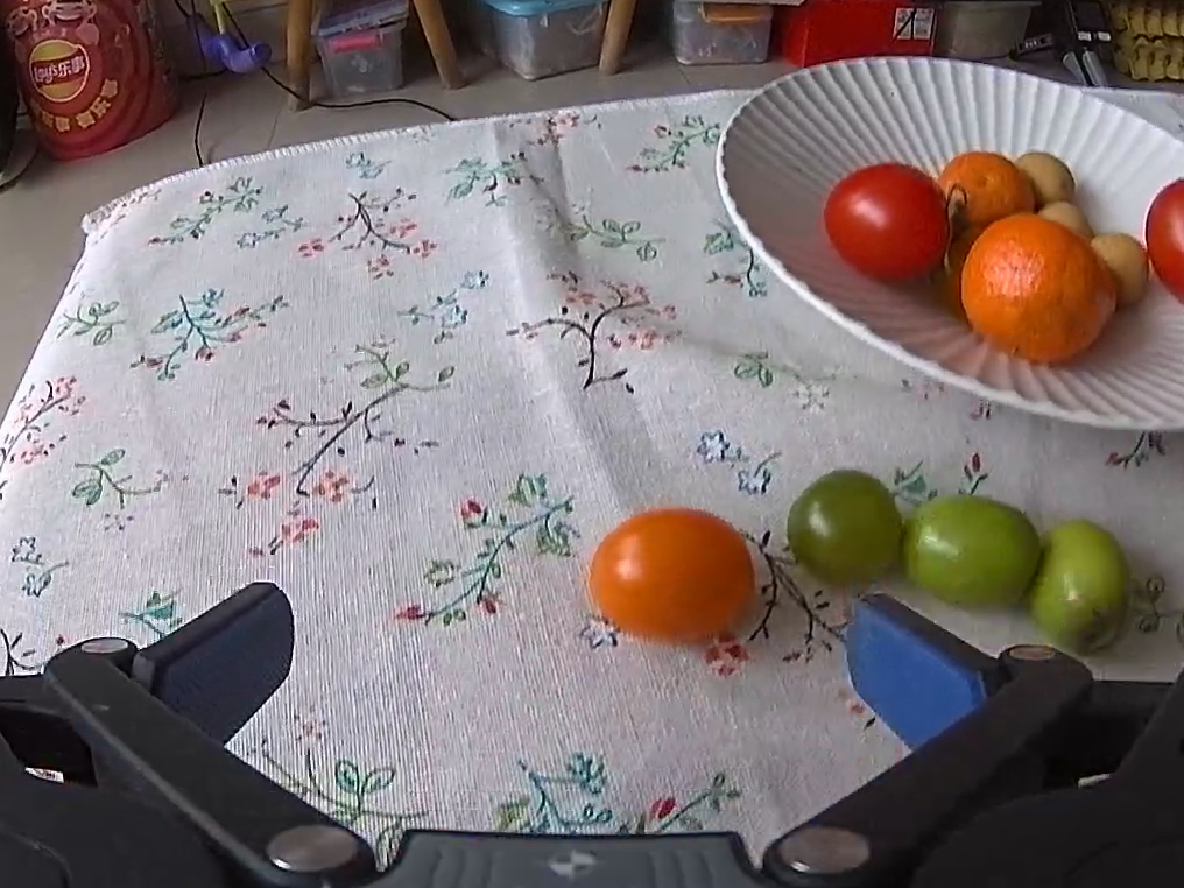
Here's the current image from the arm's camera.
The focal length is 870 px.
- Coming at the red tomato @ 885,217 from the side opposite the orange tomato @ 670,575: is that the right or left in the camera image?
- Right.
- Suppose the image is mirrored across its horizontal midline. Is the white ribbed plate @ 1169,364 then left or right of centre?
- Right.
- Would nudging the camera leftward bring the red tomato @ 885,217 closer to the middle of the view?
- No.
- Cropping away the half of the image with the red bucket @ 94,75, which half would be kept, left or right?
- Right.
